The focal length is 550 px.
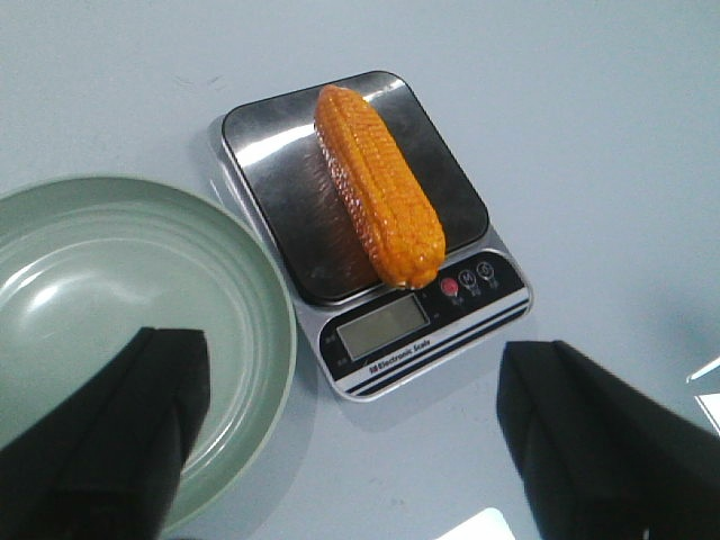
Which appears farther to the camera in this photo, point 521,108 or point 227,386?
point 521,108

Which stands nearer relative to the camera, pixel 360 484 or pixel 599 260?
pixel 360 484

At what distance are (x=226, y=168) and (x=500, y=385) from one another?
0.272m

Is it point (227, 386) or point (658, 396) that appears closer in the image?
point (227, 386)

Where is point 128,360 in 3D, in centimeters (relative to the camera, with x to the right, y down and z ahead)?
(-4.0, 2.0, 9.5)

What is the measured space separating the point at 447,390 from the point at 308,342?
0.309 ft

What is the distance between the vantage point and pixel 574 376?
0.093m

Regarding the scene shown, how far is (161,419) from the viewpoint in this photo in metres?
0.083

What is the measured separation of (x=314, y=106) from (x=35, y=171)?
175 millimetres

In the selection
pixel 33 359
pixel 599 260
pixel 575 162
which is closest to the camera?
pixel 33 359

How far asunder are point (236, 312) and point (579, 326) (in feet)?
0.756

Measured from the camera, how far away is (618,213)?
1.415ft

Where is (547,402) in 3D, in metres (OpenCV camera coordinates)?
(0.030, 0.025, 0.089)

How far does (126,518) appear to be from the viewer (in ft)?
0.233

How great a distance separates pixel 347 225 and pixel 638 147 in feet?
0.944

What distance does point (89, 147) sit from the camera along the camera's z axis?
35.4 cm

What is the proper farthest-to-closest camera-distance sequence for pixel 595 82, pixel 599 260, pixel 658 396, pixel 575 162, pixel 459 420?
pixel 595 82
pixel 575 162
pixel 599 260
pixel 658 396
pixel 459 420

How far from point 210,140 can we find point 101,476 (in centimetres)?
30.7

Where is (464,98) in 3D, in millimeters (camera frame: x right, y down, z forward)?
(83, -119, 447)

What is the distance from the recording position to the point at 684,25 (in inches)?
21.95

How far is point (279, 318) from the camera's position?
307mm

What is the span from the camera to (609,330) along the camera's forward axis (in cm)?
38.4

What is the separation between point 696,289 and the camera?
0.416 metres
